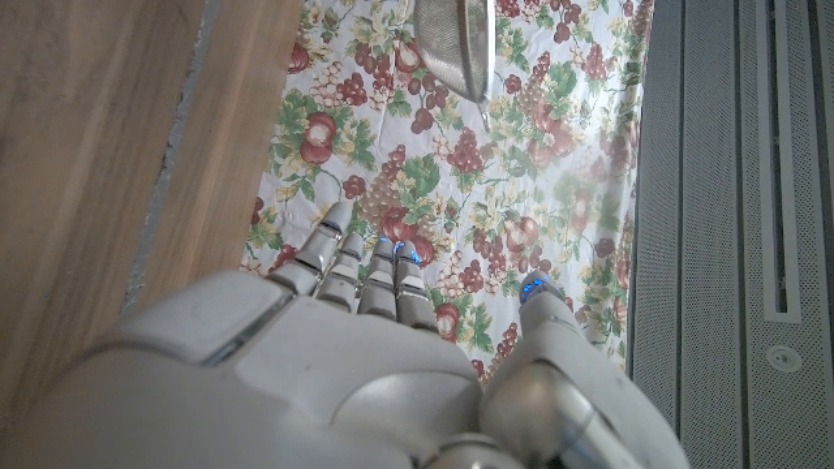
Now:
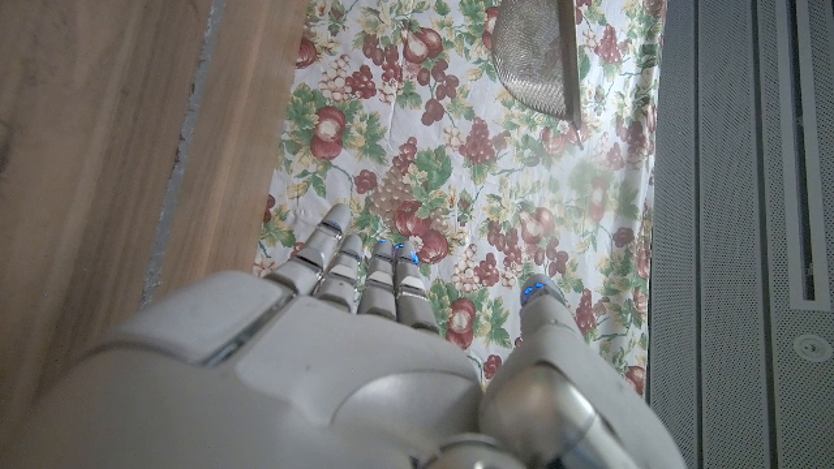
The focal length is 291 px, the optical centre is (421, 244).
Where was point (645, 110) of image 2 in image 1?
[628, 125]
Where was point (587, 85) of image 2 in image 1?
[572, 99]
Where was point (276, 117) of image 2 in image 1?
[267, 121]
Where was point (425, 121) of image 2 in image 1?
[414, 130]
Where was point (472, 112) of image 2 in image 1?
[461, 122]
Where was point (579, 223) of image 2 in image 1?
[562, 233]
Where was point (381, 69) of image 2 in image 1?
[372, 77]
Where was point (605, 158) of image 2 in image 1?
[589, 170]
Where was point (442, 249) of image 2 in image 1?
[428, 255]
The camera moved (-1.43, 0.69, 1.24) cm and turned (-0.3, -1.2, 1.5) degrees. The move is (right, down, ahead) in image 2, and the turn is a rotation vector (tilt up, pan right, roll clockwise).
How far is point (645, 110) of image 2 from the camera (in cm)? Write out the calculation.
Same point in image 1: (628, 125)
Lens distortion: small, but non-square pixels can throw off triangulation
Depth by eye ≈ 69.1 cm
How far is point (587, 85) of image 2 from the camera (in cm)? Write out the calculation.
Same point in image 1: (572, 99)
Lens distortion: small, but non-square pixels can throw off triangulation
Depth by eye ≈ 66.4 cm
